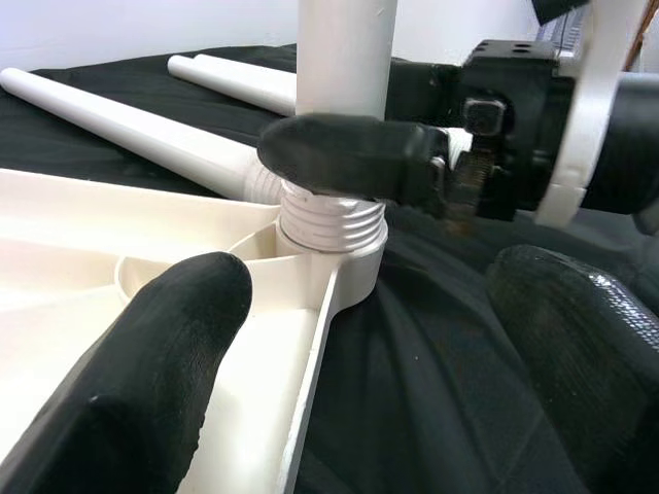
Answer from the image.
What's the range from the camera to point x=336, y=160?
Answer:
Approximately 13.8 cm.
Check whether the distance from the camera to the corner socket at pixel x=357, y=280 exceeds 10 cm.
Answer:
Yes.
From this vantage point, how far off is point x=591, y=183?
Answer:
Approximately 13.5 cm.
Point x=319, y=429 and point x=597, y=303: which one is nearer to the camera?
Answer:
Point x=597, y=303.
Can you tell if point x=624, y=94 is closer to the camera than point x=341, y=213?
Answer:
Yes.
